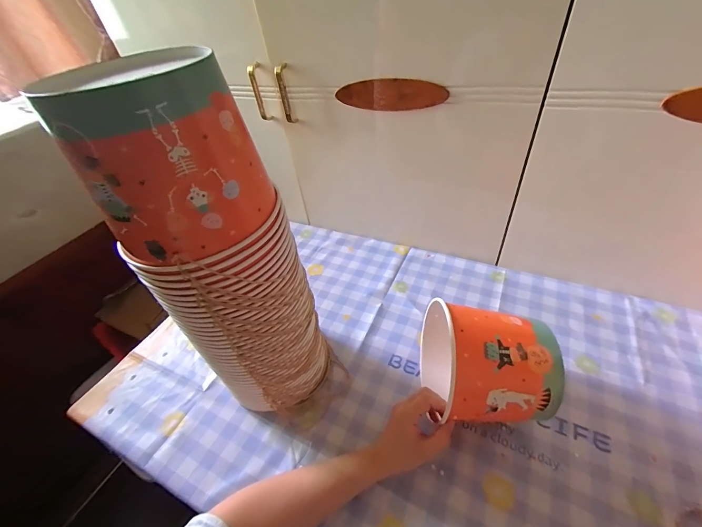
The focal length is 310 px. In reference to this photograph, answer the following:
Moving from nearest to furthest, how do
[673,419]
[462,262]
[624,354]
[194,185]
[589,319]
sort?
[194,185] → [673,419] → [624,354] → [589,319] → [462,262]

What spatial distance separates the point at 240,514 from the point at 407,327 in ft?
1.168

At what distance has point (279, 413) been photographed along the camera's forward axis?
0.476m

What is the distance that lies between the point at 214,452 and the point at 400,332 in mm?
339

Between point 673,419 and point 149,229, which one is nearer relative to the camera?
point 149,229

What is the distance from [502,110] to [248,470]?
916mm

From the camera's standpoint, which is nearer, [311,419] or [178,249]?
[178,249]

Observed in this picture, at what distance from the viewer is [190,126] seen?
22.6 centimetres

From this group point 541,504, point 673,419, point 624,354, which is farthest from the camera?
point 624,354

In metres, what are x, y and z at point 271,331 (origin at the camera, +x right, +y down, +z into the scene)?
(-0.094, 0.080, 0.367)

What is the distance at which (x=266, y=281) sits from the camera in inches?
12.74

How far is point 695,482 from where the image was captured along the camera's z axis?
1.228ft

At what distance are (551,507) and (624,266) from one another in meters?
0.430

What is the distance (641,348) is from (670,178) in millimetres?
276

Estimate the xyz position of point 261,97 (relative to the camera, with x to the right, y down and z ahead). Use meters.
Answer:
(-0.183, -0.340, 0.639)

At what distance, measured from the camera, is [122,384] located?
525 millimetres

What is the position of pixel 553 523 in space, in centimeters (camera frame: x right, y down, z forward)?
(23.3, 29.9, 35.9)

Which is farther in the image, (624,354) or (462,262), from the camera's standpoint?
(462,262)

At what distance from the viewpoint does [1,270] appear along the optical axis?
67.6 centimetres

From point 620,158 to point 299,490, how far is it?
0.680 m

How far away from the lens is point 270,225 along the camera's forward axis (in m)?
0.307

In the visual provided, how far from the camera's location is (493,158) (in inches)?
32.10

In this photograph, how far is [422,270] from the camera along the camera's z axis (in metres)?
0.673
